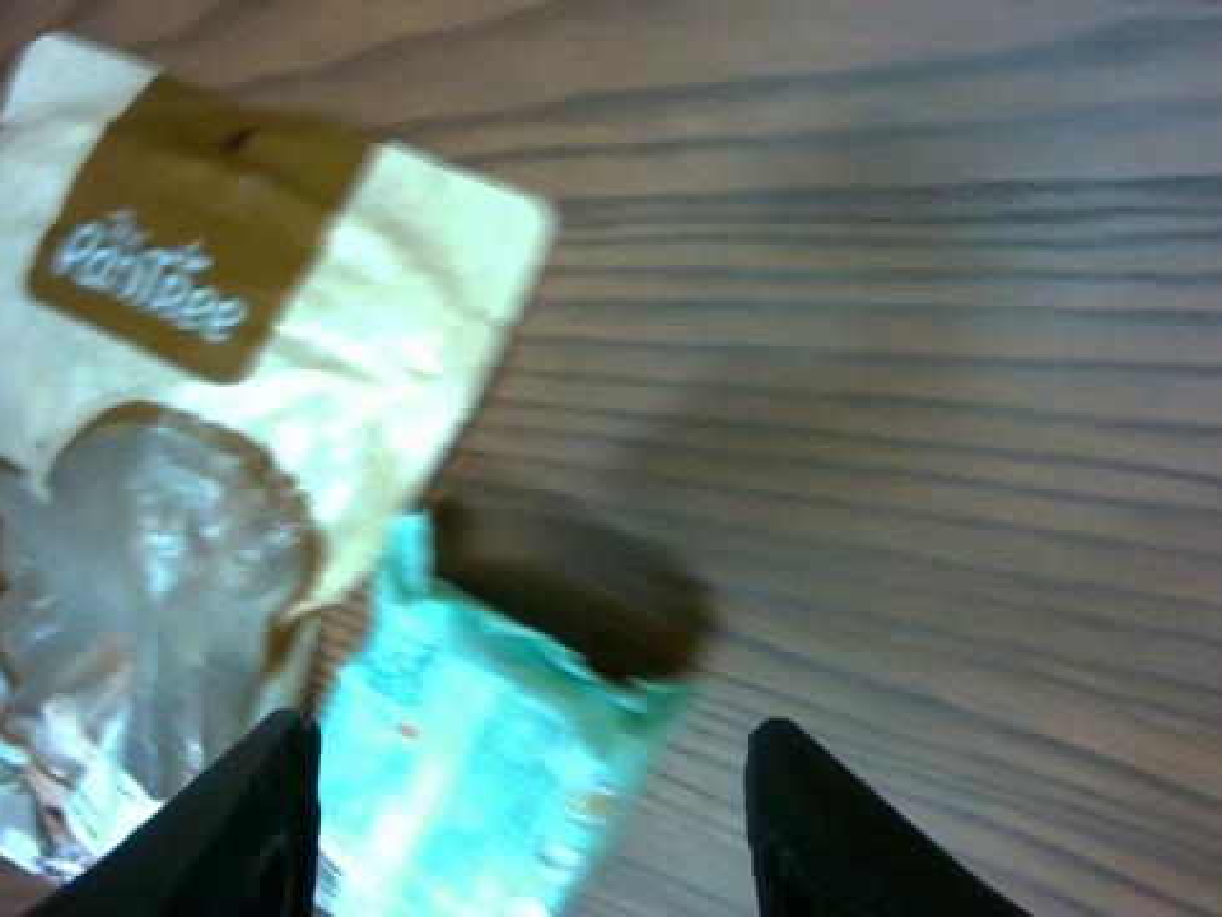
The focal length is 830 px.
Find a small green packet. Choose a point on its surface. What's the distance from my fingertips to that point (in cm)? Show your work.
Where the fingertips would meet: at (555, 757), depth ≈ 9.5 cm
Small green packet: at (490, 747), depth ≈ 17.6 cm
Forward = object depth - fingertip depth = 17.6 - 9.5 = 8.1 cm
Right of the fingertips ≈ -1.4 cm
Down from the fingertips ≈ 2.8 cm
Distance = √(forward² + right² + down²) = √(8.1² + (-1.4)² + 2.8²) = 8.7 cm
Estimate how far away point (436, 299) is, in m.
0.177
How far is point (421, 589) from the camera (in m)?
0.175
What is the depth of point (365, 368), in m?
0.176
